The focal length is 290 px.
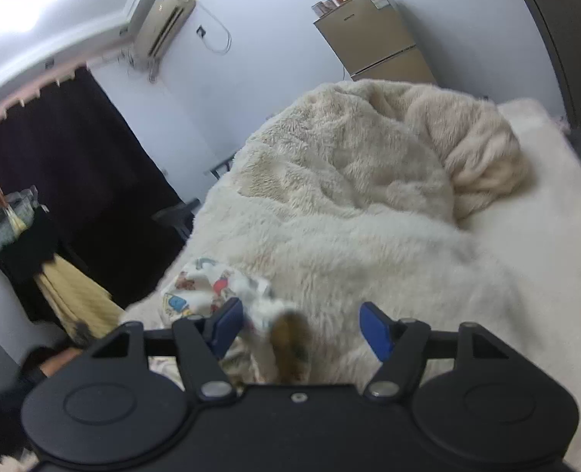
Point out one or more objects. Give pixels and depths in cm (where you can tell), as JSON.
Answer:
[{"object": "air conditioner", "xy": [160, 23], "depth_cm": 176.8}, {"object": "garment", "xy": [288, 342]}, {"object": "cream blanket", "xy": [349, 189], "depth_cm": 38.0}, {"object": "beige fridge", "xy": [375, 39], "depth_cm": 103.1}]

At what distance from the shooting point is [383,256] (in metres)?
0.210

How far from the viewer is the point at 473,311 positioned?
160 millimetres

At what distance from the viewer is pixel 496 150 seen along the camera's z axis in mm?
370

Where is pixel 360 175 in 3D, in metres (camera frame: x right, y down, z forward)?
(0.100, -0.088, 0.394)

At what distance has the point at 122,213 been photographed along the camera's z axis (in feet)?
6.232

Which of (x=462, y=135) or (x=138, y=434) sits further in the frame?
(x=462, y=135)

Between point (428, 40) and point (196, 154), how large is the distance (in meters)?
2.175

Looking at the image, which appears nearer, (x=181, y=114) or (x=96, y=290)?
(x=96, y=290)

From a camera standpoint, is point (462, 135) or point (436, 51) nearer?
point (462, 135)

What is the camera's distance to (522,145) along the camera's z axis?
0.463 metres

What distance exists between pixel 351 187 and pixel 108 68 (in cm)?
299.4

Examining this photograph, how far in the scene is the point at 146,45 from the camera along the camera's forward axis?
78.52 inches

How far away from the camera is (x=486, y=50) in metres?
1.026

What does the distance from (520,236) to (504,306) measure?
245mm

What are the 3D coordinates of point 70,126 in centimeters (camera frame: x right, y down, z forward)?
(-182.9, -91.7, 170.1)

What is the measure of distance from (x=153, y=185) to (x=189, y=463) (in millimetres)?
2441

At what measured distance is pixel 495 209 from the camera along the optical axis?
1.311 feet
